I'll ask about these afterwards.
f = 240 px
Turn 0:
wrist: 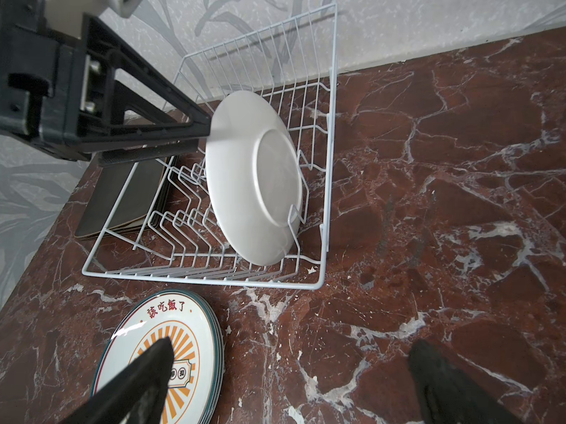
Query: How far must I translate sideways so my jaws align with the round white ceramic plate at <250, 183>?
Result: 0.036 m left
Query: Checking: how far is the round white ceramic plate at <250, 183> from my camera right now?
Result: about 0.251 m
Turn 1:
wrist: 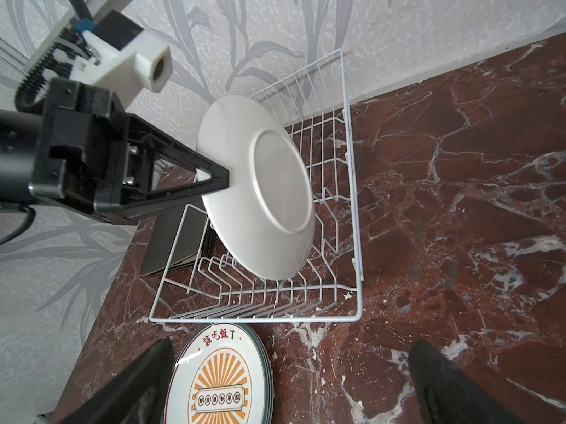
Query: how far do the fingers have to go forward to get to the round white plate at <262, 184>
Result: about 0.156 m
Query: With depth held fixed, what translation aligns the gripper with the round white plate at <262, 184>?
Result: 0.022 m left, 0.008 m up
